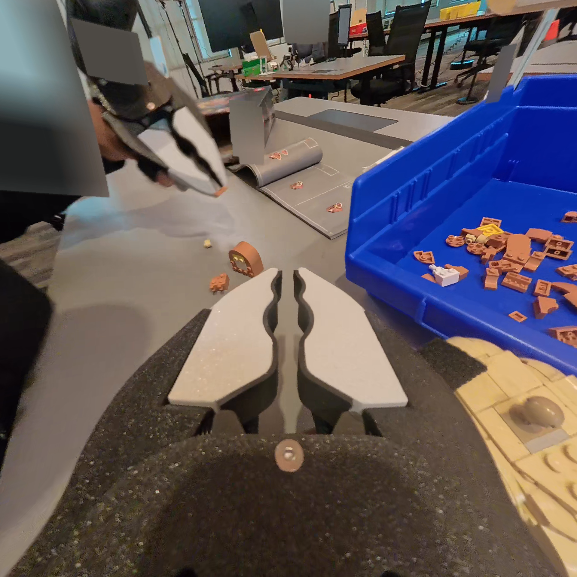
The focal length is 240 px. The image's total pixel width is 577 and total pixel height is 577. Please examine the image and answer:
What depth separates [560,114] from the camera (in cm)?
24.8

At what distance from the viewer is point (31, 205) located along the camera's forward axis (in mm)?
311

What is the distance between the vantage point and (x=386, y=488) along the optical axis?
45mm

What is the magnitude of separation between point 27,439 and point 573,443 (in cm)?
31.1

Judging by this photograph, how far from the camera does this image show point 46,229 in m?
2.392

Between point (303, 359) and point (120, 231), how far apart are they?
42.2 cm

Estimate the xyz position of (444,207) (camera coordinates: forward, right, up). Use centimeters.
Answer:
(25.5, 16.5, 8.5)

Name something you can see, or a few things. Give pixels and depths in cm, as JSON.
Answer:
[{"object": "torn cardboard box", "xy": [218, 106], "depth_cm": 56.7}, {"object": "tan brick model", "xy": [515, 437], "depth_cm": 8.6}]

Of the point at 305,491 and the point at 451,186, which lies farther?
the point at 451,186

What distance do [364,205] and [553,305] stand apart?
0.509 ft

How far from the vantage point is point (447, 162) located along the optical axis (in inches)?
8.65

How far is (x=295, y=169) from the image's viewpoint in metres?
0.409

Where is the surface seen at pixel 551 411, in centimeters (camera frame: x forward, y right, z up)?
(8.0, 8.7, -4.1)

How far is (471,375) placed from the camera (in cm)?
10.0

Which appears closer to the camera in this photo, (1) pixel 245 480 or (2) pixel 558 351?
(1) pixel 245 480

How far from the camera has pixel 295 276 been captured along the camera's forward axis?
0.401 ft

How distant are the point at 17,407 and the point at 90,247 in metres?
0.237

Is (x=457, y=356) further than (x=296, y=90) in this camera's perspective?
No
